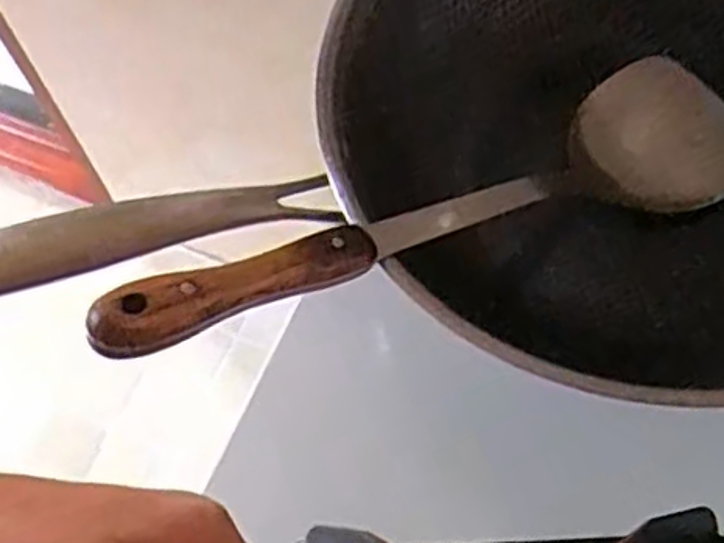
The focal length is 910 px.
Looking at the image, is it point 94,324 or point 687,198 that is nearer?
point 94,324

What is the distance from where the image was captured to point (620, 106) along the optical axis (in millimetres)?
516

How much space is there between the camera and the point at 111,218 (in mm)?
406

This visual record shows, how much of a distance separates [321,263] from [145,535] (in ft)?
0.48

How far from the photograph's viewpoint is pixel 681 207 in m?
0.49

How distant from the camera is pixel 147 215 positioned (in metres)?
0.41

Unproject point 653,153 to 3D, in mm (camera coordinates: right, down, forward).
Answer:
(161, -66, 504)

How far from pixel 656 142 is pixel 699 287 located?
8.4 centimetres

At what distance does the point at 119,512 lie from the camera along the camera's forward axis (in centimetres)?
27.8

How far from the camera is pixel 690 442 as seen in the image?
618mm

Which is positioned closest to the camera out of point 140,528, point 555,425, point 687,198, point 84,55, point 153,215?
point 140,528

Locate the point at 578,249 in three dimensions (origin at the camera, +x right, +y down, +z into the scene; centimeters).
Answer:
(12.0, -1.2, 50.4)

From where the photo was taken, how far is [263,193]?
42.5cm

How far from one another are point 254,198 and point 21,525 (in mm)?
192

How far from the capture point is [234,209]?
415 mm

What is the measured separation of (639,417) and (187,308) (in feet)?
1.30

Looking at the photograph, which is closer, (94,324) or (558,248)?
(94,324)

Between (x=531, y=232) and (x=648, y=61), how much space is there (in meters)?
0.13

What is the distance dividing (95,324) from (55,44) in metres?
0.84

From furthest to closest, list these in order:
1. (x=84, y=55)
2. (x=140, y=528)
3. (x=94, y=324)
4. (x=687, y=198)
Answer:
(x=84, y=55), (x=687, y=198), (x=94, y=324), (x=140, y=528)

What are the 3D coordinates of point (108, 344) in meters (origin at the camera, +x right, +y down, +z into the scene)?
(-0.094, 0.027, 0.340)

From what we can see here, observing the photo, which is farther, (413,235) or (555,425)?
(555,425)

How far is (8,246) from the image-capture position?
15.35 inches
